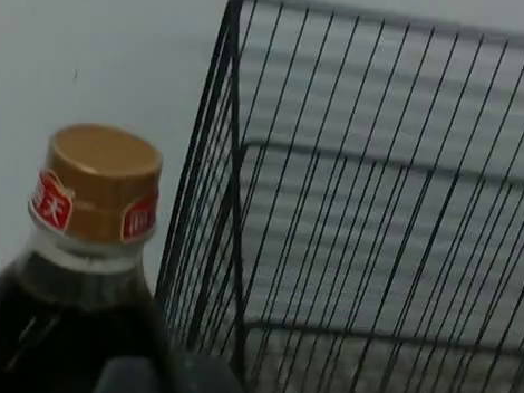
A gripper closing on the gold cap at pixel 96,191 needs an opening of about 33 millimeters.
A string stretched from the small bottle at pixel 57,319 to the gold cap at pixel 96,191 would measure 43 millimeters.
